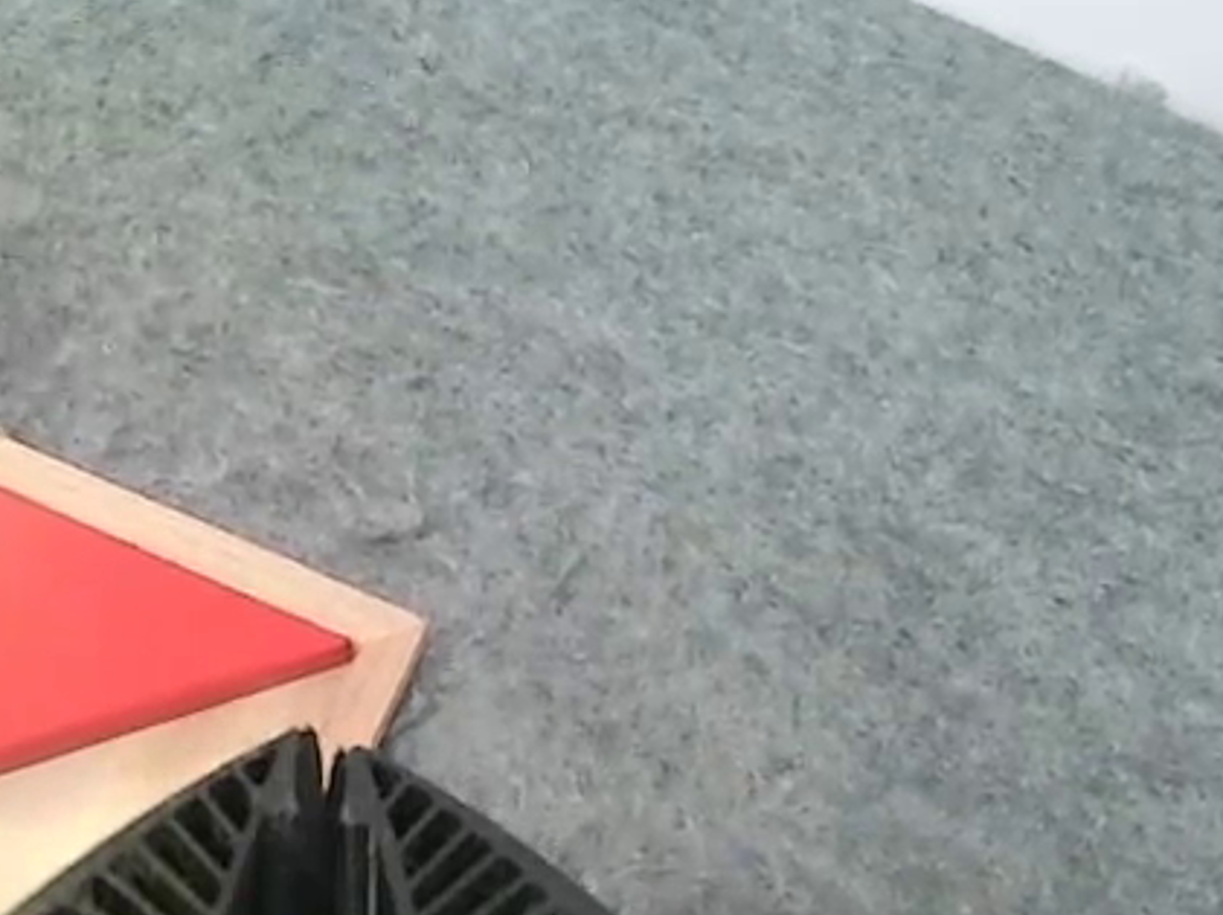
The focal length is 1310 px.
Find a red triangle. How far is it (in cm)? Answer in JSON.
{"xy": [76, 637], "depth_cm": 23.3}
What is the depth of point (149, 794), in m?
0.227
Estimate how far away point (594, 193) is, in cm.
31.4
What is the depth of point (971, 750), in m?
0.253
